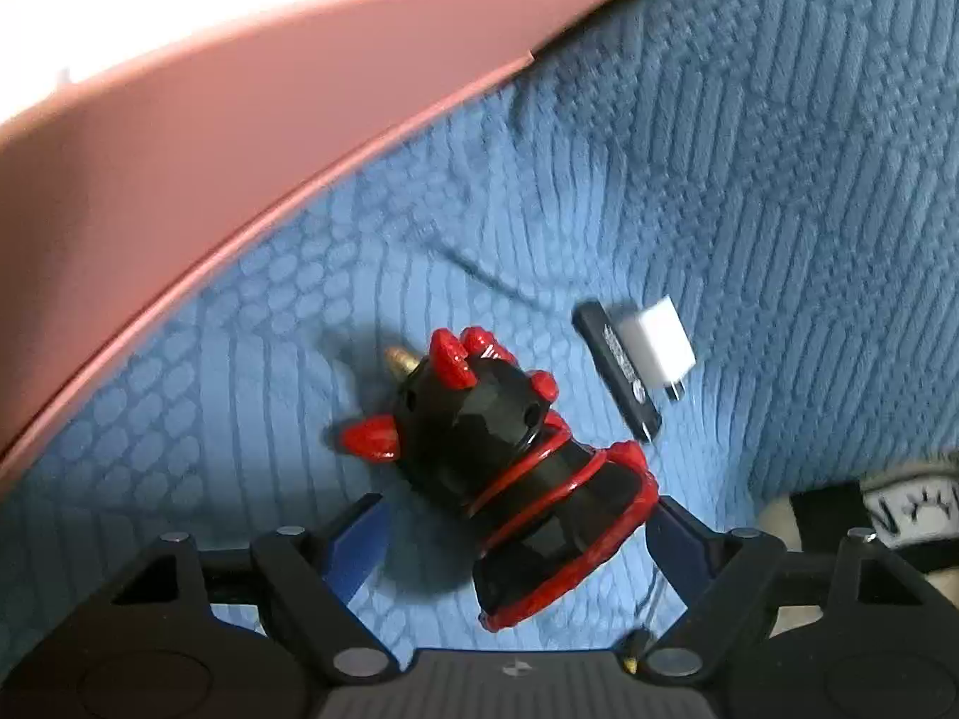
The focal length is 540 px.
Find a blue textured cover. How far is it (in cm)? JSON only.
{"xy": [840, 184], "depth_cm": 24.6}
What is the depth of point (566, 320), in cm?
27.9
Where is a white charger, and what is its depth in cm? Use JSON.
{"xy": [663, 344], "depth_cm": 29.8}
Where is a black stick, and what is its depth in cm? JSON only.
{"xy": [617, 379], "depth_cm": 28.8}
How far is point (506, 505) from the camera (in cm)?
14.8
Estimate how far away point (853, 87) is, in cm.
20.9
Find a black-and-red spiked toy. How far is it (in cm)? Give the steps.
Position in the image: (514, 461)
Endpoints: (423, 357), (590, 574)
Apparent span = sqrt((590 - 423)**2 + (574 - 357)**2) = 274 px
Physical span ~ 7.8 cm
Depth = focal length * physical span / apparent span = 540 * 7.8 / 274 = 15.4 cm
